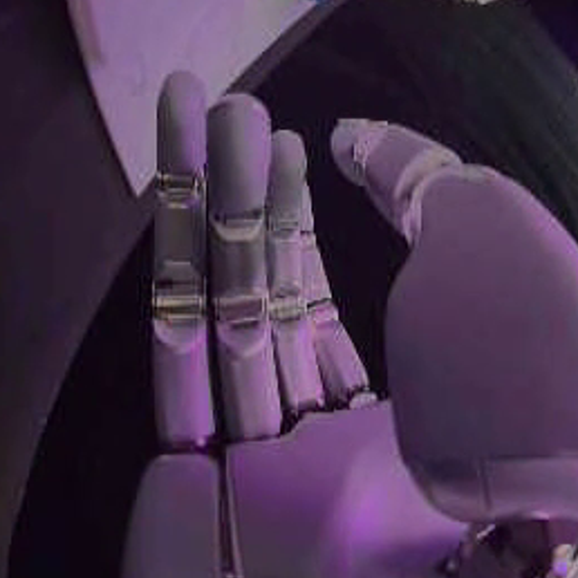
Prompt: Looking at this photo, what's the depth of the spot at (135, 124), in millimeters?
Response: about 176mm

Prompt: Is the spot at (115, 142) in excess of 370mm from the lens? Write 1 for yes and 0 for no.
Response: 0

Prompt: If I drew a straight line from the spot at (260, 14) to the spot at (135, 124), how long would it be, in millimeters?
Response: about 136mm

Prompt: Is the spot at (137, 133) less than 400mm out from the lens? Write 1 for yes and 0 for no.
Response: 1

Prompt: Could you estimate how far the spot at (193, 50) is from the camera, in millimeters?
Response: about 180mm

